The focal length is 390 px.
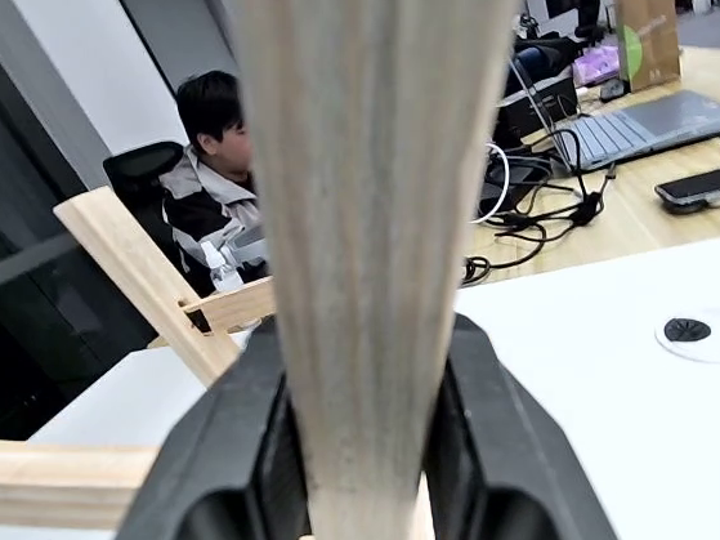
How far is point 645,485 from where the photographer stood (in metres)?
0.193

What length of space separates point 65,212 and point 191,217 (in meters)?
0.847

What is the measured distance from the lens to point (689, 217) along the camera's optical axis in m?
0.409

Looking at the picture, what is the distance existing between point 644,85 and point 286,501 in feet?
4.284

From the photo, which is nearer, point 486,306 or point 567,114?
point 486,306

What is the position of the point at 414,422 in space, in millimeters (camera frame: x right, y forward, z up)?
(9, 65, -26)

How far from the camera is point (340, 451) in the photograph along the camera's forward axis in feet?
0.220

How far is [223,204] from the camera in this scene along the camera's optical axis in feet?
3.604

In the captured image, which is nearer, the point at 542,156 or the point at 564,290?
the point at 564,290

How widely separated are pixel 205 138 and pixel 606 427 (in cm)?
112.1

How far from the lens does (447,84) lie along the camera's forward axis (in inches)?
1.72

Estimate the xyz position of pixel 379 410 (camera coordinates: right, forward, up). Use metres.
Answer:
(0.003, 0.064, -0.023)

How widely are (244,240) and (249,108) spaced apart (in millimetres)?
766

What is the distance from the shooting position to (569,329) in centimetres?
31.5

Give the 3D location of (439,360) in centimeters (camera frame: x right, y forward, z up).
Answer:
(1.3, 6.2, -1.5)

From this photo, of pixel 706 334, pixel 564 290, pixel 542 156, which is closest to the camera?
pixel 706 334

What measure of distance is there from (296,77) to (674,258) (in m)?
0.415

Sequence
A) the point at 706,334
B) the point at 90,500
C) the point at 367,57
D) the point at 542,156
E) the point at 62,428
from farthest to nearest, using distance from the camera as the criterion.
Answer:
the point at 542,156, the point at 62,428, the point at 706,334, the point at 90,500, the point at 367,57

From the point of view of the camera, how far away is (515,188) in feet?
2.165

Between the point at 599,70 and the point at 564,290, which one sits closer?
the point at 564,290

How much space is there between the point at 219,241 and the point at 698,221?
3.097ft

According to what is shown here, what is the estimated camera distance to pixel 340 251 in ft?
0.172

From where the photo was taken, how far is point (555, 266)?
0.425 metres
